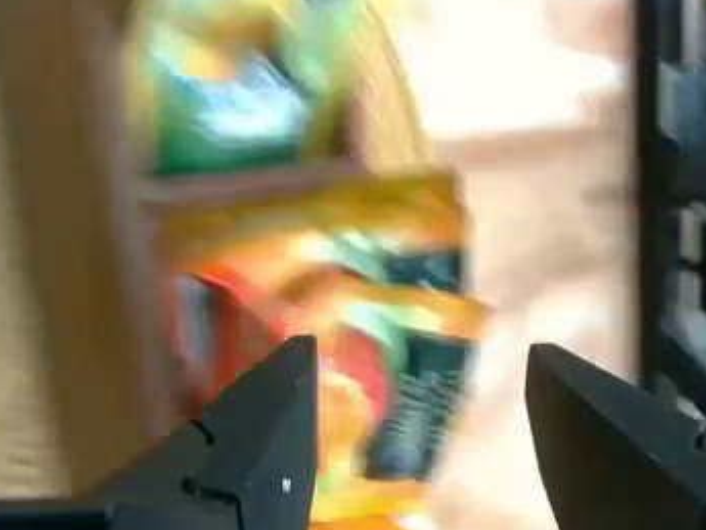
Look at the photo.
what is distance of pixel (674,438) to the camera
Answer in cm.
Pixel (674,438) sits about 7.2 cm away.

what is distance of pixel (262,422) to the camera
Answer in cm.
Pixel (262,422) sits about 7.4 cm away.

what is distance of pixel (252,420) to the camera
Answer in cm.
Pixel (252,420) sits about 7.5 cm away.

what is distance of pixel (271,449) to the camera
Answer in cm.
Pixel (271,449) sits about 6.9 cm away.

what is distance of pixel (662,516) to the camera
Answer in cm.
Pixel (662,516) sits about 6.8 cm away.

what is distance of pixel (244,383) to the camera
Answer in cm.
Pixel (244,383) sits about 8.6 cm away.

